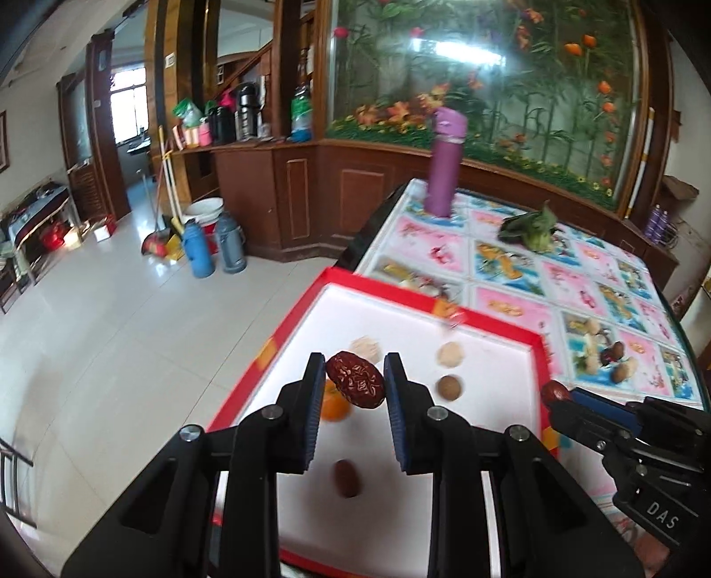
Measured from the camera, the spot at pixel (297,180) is 137.0 cm away.
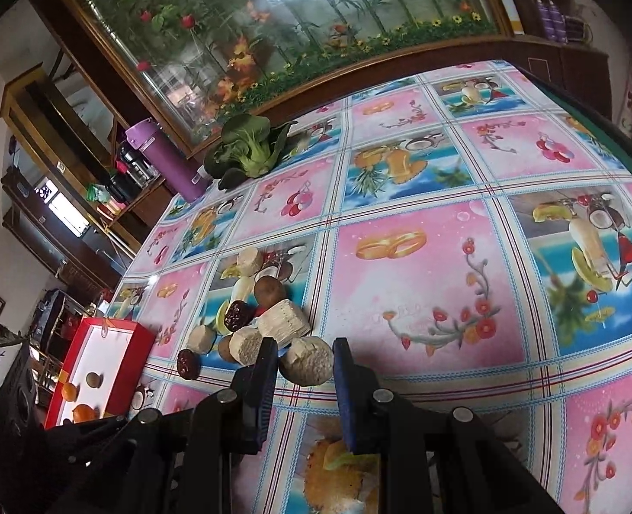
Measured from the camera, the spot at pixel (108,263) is 309.1 cm away.
